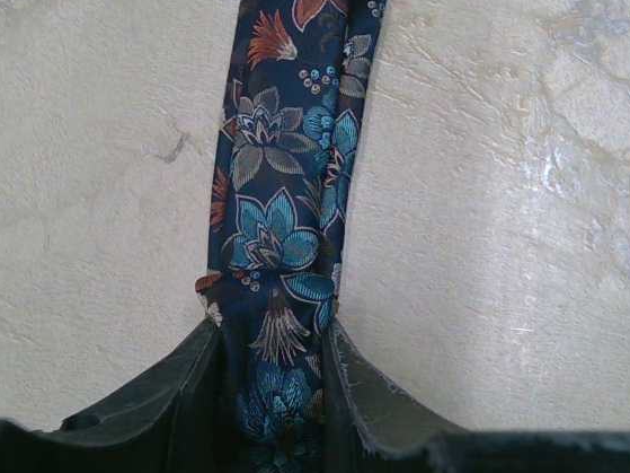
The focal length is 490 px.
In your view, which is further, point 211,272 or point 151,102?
point 151,102

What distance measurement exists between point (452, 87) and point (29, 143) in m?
0.151

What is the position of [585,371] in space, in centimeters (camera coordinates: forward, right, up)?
(14.9, 8.2, -4.1)

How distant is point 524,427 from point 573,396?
0.057 feet

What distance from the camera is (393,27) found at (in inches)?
6.87

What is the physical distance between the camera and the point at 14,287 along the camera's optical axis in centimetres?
16.2

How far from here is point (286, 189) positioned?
15.3cm

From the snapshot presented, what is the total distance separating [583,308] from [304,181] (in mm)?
95

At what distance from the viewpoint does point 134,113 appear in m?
0.172

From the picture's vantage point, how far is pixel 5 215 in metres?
0.167

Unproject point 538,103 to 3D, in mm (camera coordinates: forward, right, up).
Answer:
(166, 75, 45)

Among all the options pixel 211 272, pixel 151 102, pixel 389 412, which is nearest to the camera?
pixel 389 412

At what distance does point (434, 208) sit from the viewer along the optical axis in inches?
6.34

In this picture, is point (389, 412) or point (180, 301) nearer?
point (389, 412)

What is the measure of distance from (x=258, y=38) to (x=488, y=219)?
9.6 centimetres

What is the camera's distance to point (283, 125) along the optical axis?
157 mm

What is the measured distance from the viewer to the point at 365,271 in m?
0.158
